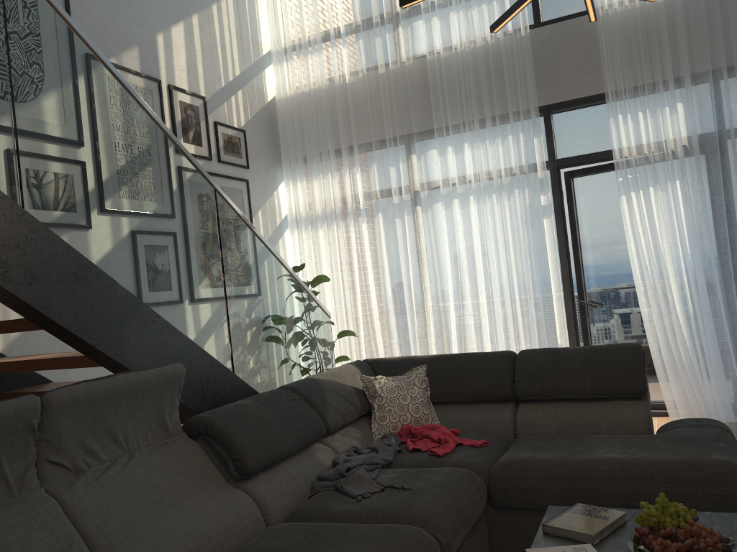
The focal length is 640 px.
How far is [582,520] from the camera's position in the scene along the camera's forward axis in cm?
206

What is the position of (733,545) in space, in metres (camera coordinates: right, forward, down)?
(1.02, 1.78, 0.75)

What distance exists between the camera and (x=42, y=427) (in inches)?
75.7

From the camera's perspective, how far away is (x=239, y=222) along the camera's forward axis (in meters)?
3.24

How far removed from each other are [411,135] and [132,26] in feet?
7.57

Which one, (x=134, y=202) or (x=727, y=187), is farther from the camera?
(x=727, y=187)

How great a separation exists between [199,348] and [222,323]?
263mm

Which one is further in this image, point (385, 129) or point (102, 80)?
point (385, 129)

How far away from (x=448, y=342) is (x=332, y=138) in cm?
205

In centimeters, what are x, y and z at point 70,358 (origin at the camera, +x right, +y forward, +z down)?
(-122, 262, 34)

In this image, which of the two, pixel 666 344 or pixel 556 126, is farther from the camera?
pixel 556 126

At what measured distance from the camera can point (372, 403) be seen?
339 cm

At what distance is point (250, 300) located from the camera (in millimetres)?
3263

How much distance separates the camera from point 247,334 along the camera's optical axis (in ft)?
10.5

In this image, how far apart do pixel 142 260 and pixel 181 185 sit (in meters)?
0.45

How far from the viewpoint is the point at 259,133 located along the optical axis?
222 inches

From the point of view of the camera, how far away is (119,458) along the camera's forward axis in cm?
216

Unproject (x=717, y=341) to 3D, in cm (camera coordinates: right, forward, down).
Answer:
(242, 442, 45)

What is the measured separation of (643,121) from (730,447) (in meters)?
2.72

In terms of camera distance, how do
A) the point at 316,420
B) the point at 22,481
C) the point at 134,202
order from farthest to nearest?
1. the point at 316,420
2. the point at 134,202
3. the point at 22,481

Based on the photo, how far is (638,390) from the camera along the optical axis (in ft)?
10.1

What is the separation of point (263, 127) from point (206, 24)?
38.9 inches

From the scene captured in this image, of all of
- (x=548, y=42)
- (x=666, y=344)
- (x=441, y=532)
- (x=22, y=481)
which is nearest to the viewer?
(x=22, y=481)
